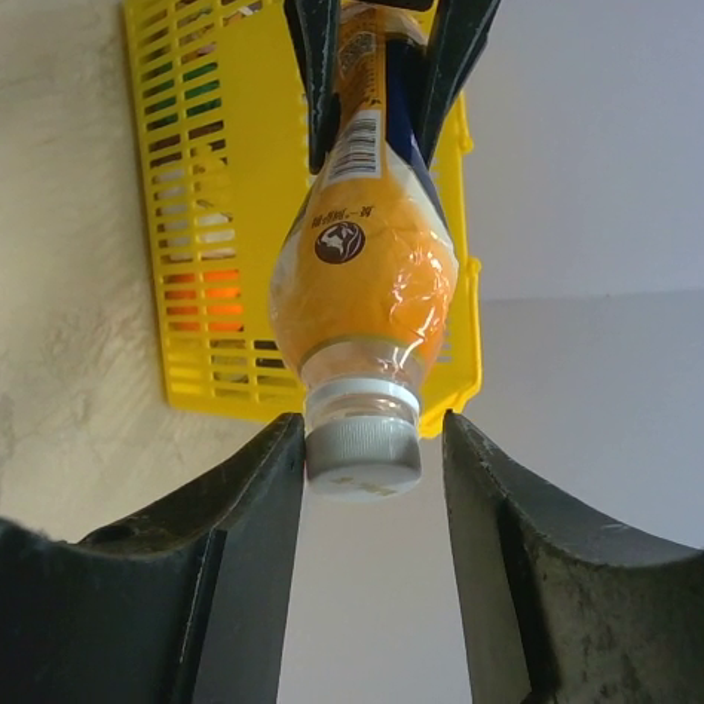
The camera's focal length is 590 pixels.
[request] If only the right half of the picture were kept, would the part of the yellow basket at x=214, y=76 be cropped out?
[reply] Yes.
[request] Hit the yellow basket at x=214, y=76 from its left side, as seen in the image: would it move toward the picture's middle?
[reply] Yes.
